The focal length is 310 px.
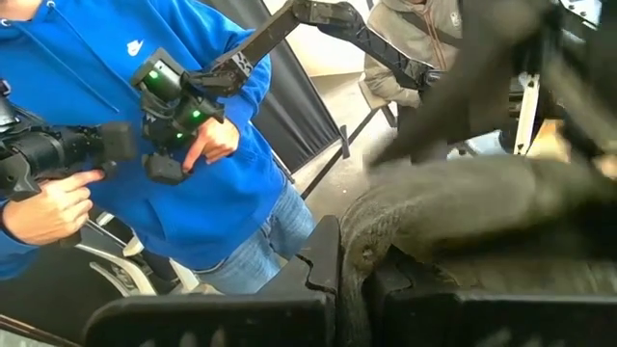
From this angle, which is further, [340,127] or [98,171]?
[340,127]

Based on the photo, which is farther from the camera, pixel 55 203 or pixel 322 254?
pixel 55 203

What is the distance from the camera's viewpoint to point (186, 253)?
2.600 ft

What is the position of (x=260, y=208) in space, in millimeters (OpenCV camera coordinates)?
(-145, 98, 848)

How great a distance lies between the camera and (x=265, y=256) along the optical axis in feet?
3.030

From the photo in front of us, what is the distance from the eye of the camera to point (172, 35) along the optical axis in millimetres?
663

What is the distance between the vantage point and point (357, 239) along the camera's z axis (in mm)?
80

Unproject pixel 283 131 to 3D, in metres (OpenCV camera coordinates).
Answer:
(-0.229, -0.313, 2.370)

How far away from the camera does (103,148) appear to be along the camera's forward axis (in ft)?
1.742

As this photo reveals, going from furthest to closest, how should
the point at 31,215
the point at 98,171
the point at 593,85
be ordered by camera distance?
1. the point at 98,171
2. the point at 31,215
3. the point at 593,85

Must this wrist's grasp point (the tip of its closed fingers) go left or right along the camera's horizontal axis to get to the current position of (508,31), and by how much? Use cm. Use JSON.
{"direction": "right", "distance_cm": 7.1}

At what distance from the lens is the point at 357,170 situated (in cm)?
228.1

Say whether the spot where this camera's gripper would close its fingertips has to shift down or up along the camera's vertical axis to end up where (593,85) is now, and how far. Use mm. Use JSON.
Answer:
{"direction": "up", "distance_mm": 54}

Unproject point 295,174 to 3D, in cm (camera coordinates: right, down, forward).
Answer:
(-15.5, 1.9, 262.4)

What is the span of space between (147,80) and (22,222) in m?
0.285

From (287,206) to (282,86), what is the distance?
1397mm

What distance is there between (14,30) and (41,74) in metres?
0.074

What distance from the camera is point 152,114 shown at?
22.20 inches

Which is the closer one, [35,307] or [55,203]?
[55,203]

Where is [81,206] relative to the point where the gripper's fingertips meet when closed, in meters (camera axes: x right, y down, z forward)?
(-0.390, 0.037, 0.392)

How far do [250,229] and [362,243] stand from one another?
796 millimetres

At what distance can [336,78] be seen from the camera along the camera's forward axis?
3704 mm

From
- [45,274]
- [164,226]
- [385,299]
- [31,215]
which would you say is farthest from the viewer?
[45,274]

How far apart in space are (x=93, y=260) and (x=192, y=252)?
41.70 inches

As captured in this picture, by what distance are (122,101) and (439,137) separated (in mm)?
652

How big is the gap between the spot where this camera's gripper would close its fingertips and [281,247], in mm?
969

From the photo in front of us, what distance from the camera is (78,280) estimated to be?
1.542 metres
